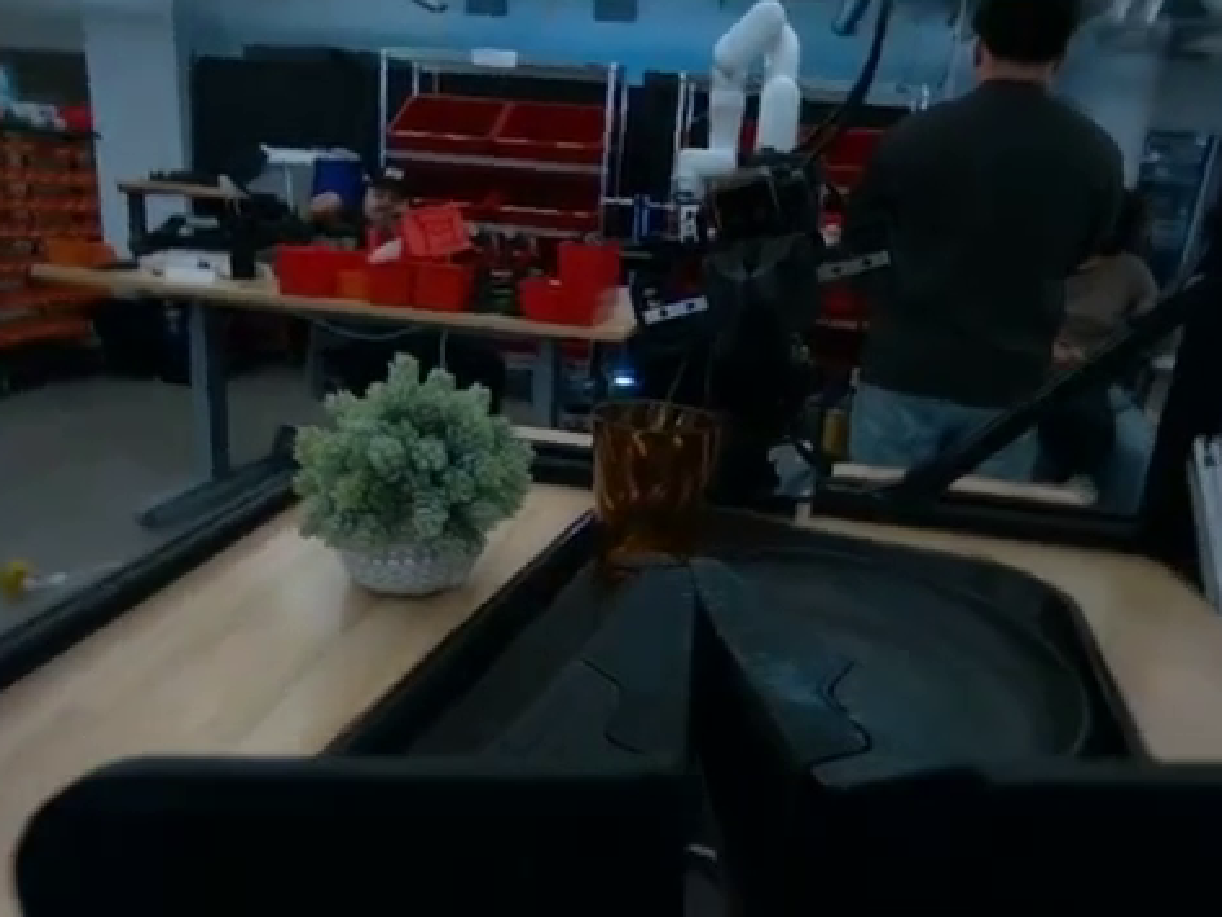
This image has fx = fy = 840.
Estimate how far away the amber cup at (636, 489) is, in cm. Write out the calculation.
Physical size ~ 7.7 cm
Edge pixels: (596, 489), (705, 489)
Size in the image = 705 - 596 = 109 px
Depth = focal length * physical size / size in the image = 840 * 7.7 / 109 = 59.3 cm
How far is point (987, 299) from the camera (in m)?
1.427
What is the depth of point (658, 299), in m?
0.599
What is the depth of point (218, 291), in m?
2.366
